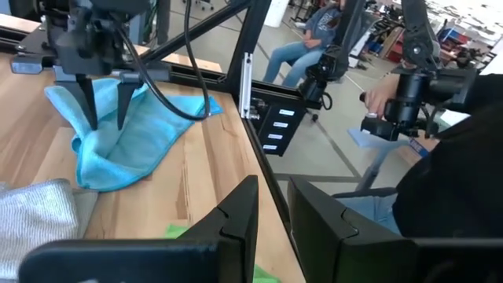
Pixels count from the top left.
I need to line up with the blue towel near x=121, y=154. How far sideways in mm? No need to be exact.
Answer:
Left by 201 millimetres
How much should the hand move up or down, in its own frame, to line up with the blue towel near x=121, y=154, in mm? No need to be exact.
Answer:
Down by 83 millimetres
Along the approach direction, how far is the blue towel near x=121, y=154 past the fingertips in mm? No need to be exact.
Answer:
240 millimetres
